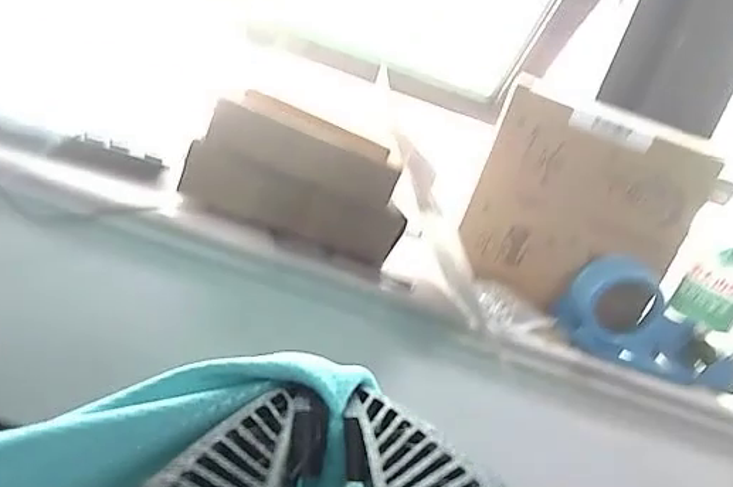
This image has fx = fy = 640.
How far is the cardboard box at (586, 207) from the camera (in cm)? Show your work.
True size ≈ 19.9 cm
Edges: (548, 308), (623, 112)
Size in the image = √((623 − 548)² + (308 − 112)²) = 210 px
Depth = focal length × true size / size in the image = 640 × 19.9 / 210 = 60.6 cm
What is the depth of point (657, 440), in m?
0.601
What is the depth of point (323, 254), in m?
0.574
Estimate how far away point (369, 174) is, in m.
0.562
